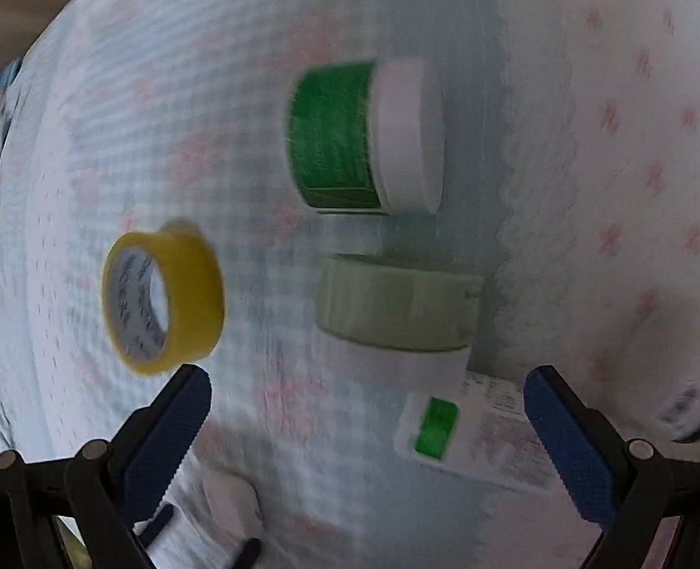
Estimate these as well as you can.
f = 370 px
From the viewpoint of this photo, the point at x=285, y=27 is twenty centimetres away.
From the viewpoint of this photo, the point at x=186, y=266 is twenty-one centimetres away.
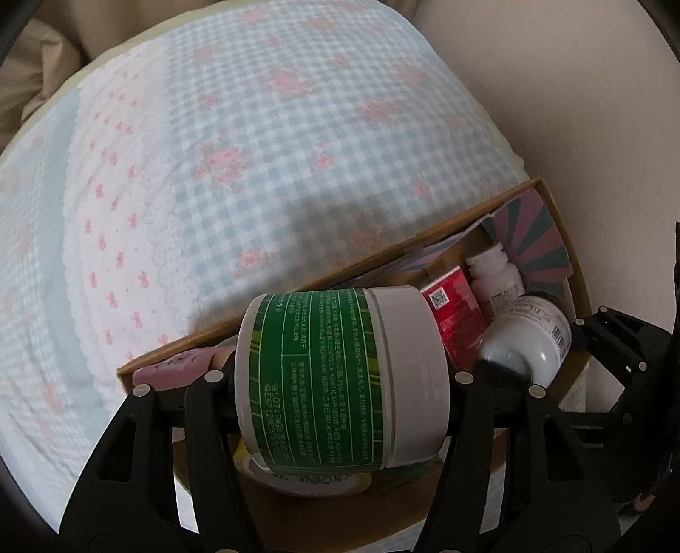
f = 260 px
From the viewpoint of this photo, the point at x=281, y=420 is six centimetres away.
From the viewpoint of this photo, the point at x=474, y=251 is twenty-three centimetres away.
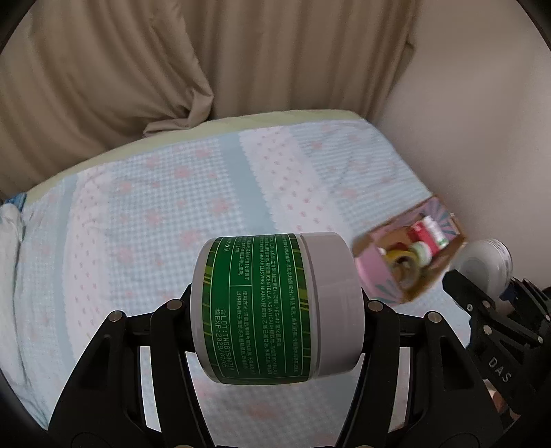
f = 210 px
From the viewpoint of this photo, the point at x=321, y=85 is eighty centimetres away.
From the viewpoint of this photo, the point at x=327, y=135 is sixty-nine centimetres away.
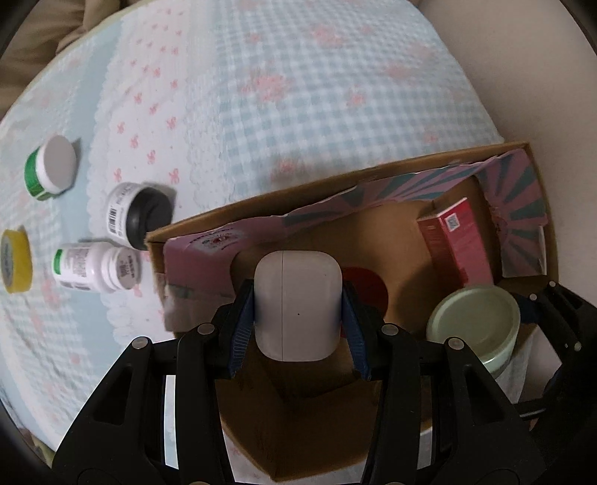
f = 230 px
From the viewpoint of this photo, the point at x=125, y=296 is seventeen centimetres away.
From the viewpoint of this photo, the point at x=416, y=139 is twenty-one centimetres away.
